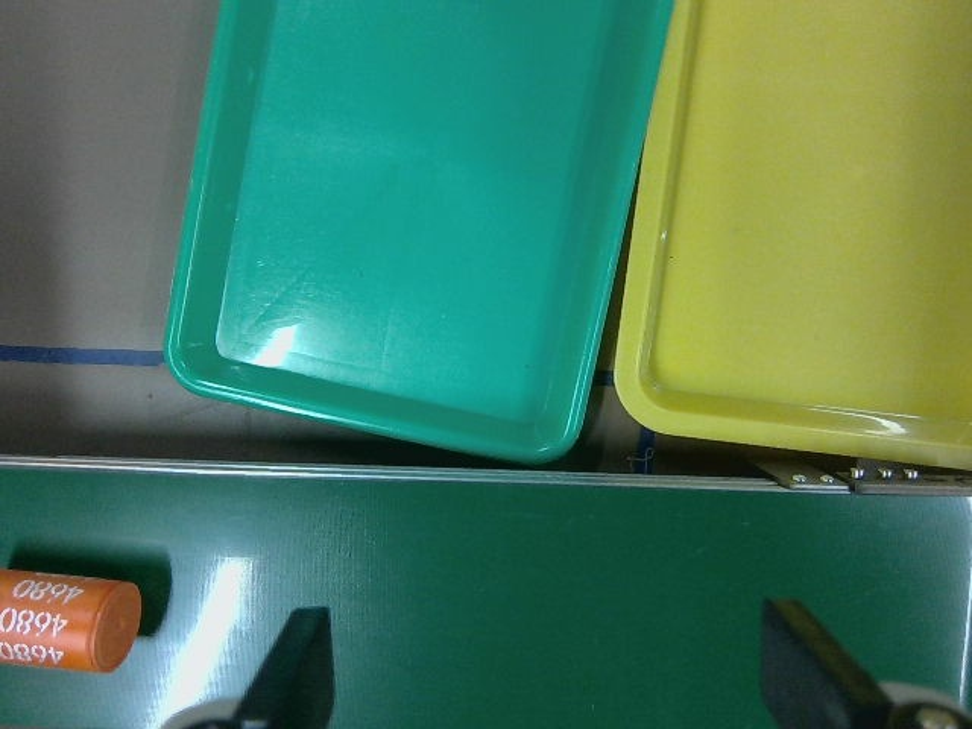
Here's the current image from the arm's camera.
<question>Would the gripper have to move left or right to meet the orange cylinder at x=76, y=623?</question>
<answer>The answer is left.</answer>
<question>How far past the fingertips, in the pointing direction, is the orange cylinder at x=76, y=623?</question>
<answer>Around 174 mm to go.</answer>
